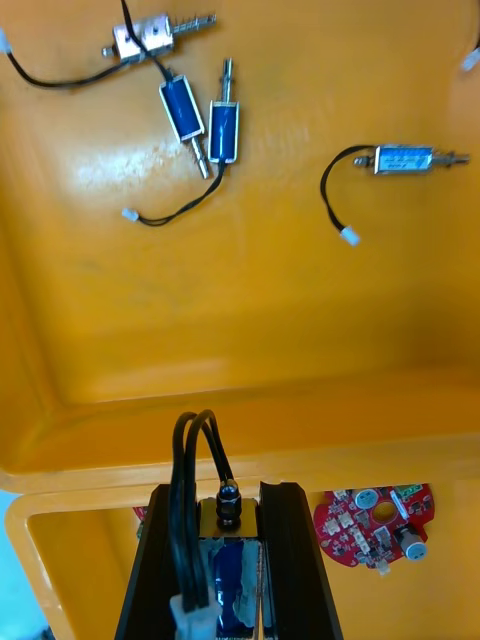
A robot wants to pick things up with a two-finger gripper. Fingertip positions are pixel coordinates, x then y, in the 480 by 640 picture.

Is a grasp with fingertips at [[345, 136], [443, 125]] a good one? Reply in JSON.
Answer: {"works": false, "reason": "slips"}

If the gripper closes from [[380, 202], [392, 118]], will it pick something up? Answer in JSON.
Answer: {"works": true}

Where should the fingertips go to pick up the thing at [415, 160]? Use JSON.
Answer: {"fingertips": [[387, 193], [392, 126]]}

